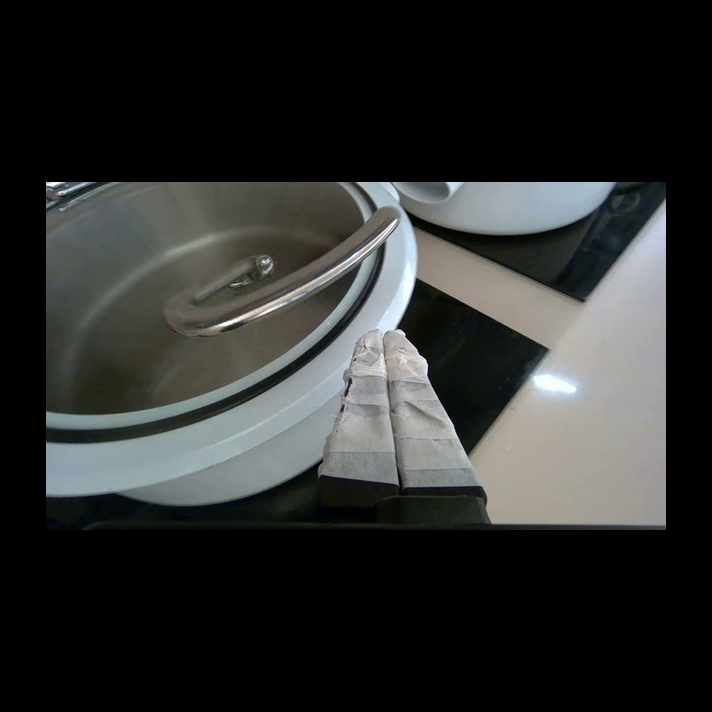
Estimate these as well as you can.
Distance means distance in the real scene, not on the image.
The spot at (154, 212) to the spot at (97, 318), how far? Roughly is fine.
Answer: Around 12 cm, point to point.
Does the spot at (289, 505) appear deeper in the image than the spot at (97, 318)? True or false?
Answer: False
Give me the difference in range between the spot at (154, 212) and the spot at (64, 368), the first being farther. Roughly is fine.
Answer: 5 cm.
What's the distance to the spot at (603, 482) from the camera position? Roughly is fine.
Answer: Approximately 24 cm.
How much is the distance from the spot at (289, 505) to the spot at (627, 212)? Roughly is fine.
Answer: About 55 cm apart.
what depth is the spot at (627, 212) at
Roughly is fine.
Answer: About 42 cm.
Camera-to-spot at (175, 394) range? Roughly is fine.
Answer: The camera is 30 cm from the spot at (175, 394).
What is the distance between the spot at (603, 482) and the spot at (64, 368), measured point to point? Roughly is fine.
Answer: It comes to 46 cm.
